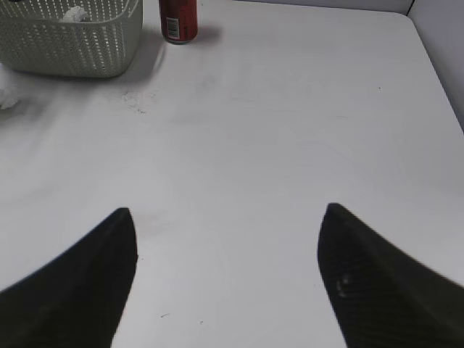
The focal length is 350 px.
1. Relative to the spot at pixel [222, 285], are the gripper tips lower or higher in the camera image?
The gripper tips are higher in the camera image.
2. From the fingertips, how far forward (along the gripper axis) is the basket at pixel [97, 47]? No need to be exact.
About 35 centimeters.
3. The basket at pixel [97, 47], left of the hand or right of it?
Hmm, left.
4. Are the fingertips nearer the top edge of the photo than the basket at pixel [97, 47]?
No.
